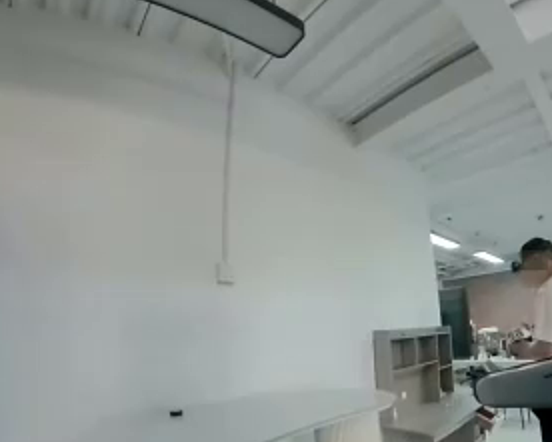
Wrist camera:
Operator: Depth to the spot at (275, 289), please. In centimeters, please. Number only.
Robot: 152.3
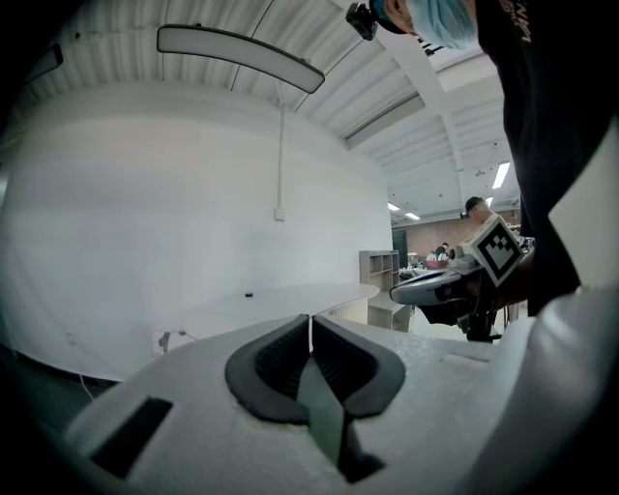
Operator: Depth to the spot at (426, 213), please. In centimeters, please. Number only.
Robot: 480.8
